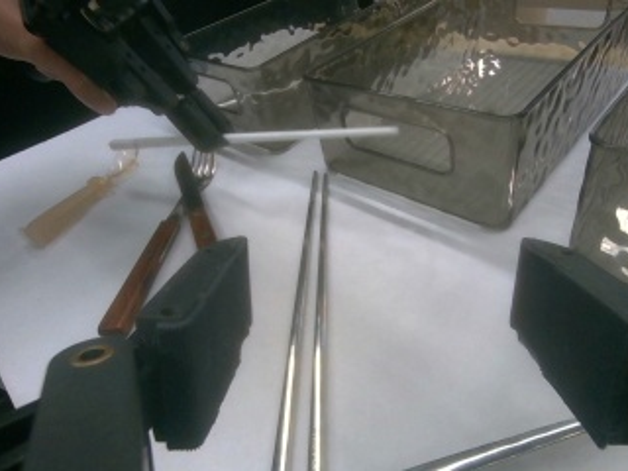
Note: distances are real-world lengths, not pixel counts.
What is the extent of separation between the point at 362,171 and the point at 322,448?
0.616 feet

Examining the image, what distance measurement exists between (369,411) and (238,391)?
6.5 cm

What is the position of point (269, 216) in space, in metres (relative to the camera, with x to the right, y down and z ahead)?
(-0.031, -0.013, 0.309)

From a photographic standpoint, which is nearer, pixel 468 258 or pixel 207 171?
pixel 468 258

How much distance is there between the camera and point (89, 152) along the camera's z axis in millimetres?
450

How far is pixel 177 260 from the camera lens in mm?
293

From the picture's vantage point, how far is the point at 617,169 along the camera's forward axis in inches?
6.72

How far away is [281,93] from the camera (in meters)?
0.35

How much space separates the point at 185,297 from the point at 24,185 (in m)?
0.43

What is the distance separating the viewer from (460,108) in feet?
0.70

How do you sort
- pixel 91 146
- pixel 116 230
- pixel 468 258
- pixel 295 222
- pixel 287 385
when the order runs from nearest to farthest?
1. pixel 287 385
2. pixel 468 258
3. pixel 295 222
4. pixel 116 230
5. pixel 91 146

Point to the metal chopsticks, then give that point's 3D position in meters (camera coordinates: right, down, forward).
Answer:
(305, 295), at (-0.005, 0.035, 0.248)

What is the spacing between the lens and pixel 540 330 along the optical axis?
90 mm

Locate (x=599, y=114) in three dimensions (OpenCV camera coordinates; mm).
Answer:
(225, -95, 320)

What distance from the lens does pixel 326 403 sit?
19.6 centimetres

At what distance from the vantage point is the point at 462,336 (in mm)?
205

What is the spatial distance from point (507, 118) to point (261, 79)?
19.5 centimetres
